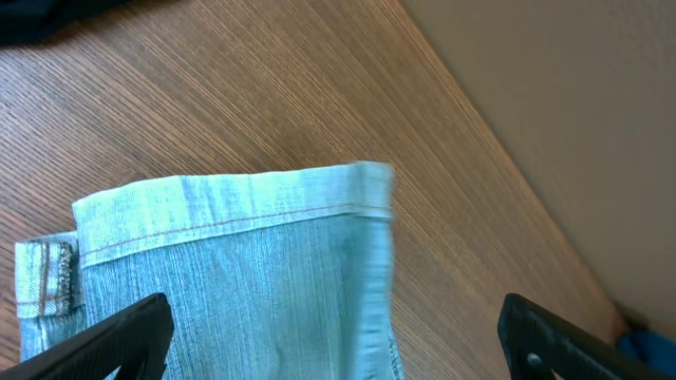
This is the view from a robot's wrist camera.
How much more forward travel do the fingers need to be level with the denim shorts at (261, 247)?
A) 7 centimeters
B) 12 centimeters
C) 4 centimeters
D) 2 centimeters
B
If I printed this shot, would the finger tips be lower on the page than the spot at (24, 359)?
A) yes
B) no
B
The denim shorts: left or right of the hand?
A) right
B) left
B
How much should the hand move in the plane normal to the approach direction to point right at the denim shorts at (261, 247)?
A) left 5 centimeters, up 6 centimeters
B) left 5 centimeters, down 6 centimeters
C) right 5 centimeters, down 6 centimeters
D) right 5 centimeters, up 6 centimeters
B
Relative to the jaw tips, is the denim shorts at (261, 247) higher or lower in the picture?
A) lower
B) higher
B
